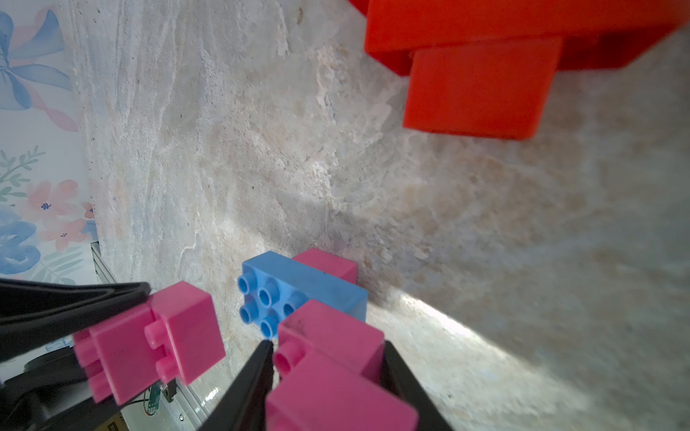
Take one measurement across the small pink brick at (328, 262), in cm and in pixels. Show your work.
True size ≈ 3.3 cm
Edges: (302, 252), (356, 274)
Size in pixels = √((356 - 302)² + (274 - 252)²) = 58 px
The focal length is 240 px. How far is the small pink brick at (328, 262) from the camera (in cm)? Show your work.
Distance from the camera = focal length × true size / size in pixels = 240 × 3.3 / 58 = 13.7 cm
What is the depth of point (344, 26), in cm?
10.9
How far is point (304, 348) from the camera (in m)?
0.076
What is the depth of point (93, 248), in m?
0.536
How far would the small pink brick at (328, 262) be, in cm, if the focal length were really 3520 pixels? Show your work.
Distance from the camera = focal length × true size / size in pixels = 3520 × 3.3 / 58 = 200.3 cm
